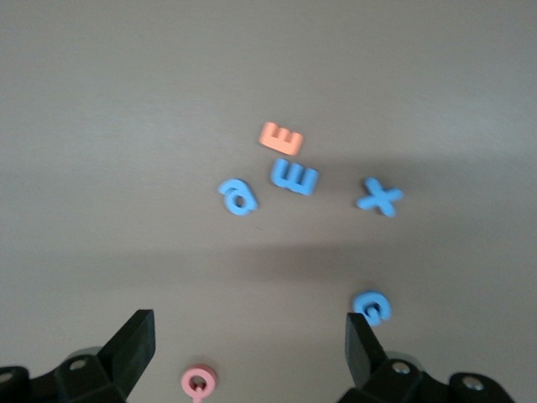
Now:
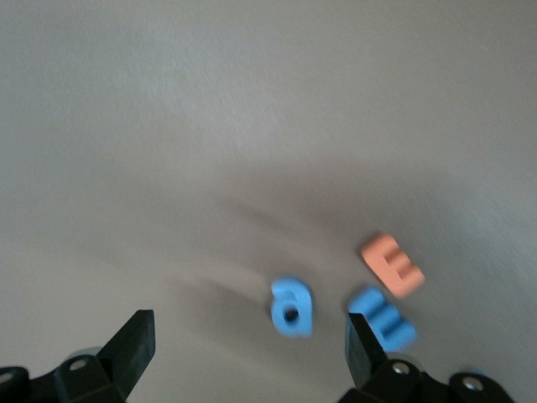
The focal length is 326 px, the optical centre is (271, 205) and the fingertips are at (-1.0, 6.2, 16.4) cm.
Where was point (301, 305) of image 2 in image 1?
[242, 192]
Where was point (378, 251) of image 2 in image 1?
[267, 133]
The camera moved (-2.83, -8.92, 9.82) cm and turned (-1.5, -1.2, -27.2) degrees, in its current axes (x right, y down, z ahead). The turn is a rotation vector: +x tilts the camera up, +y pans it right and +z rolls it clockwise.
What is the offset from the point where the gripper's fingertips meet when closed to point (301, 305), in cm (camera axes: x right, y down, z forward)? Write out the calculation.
In image 1: (242, 192)
Lens distortion: small
Without the rotation = (242, 192) rotated by (1.5, 1.2, 27.2) degrees = (260, 174)
Parallax in y = 174 − 305 = -131 px
Pixels from centre = 174 − 205 = -31 px
Depth = (focal length × move down − pixels from centre × move ahead) / parallax = (326 × (-8.92) − (-31) × 9.82) / (-131) = (-2907.92 − (-304.42)) / (-131) = -2603.5 / (-131) = 19.9 cm
Right of the camera = (x − centre x) × depth / focal length = (301 − 271) × 19.9 / 326 = 1.8 cm
Down from the camera = (y − centre y) × depth / focal length = (305 − 205) × 19.9 / 326 = 6.1 cm
Offset = (right, down, depth) − fingertips = (1.8, 6.1, 19.9) − (-1.0, 6.2, 16.4) = (2.8, -0.1, 3.5) cm
If I closed now, would that point be between the fingertips? no
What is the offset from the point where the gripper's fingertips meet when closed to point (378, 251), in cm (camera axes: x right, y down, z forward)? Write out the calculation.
In image 1: (267, 133)
Lens distortion: small
Without the rotation = (267, 133) rotated by (1.5, 1.2, 27.2) degrees = (309, 132)
Parallax in y = 132 − 251 = -119 px
Pixels from centre = 132 − 205 = -73 px
Depth = (focal length × move down − pixels from centre × move ahead) / parallax = (326 × (-8.92) − (-73) × 9.82) / (-119) = (-2907.92 − (-716.86)) / (-119) = -2191.06 / (-119) = 18.4 cm
Right of the camera = (x − centre x) × depth / focal length = (378 − 271) × 18.4 / 326 = 6.0 cm
Down from the camera = (y − centre y) × depth / focal length = (251 − 205) × 18.4 / 326 = 2.6 cm
Offset = (right, down, depth) − fingertips = (6.0, 2.6, 18.4) − (-1.0, 6.2, 16.4) = (7.0, -3.6, 2.0) cm
If I closed now, would that point be between the fingertips? no
